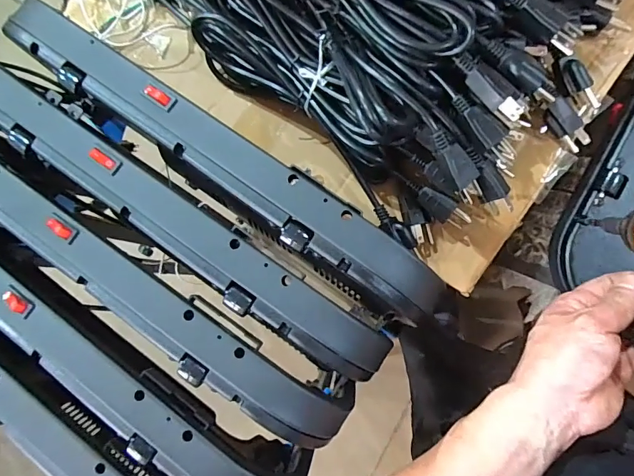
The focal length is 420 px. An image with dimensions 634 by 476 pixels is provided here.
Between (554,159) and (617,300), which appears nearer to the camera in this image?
(617,300)

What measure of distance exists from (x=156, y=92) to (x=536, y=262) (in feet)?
1.387

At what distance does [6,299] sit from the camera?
13.99 inches

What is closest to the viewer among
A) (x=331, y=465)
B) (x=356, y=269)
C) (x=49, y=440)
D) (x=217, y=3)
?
(x=356, y=269)

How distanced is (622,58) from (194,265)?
428 mm

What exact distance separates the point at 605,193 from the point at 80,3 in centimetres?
59.0

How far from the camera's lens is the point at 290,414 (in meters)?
0.340

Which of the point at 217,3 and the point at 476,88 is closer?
the point at 476,88

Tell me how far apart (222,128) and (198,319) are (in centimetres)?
15.3

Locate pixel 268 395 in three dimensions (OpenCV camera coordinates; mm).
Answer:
(-38, 122, 337)

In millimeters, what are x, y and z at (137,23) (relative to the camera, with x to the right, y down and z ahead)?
(-198, -238, 463)

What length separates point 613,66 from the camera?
381 millimetres

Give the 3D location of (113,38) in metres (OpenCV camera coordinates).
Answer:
(-0.223, -0.220, 0.462)

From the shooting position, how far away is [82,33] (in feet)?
1.157

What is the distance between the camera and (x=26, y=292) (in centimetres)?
36.2

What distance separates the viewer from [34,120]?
13.95 inches

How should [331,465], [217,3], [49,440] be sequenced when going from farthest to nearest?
[331,465] → [217,3] → [49,440]

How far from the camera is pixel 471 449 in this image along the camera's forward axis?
1.094ft

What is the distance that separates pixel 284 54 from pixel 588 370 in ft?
1.178

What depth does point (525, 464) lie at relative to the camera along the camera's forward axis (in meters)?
0.326

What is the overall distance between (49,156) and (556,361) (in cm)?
43.7

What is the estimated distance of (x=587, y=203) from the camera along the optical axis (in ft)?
1.364
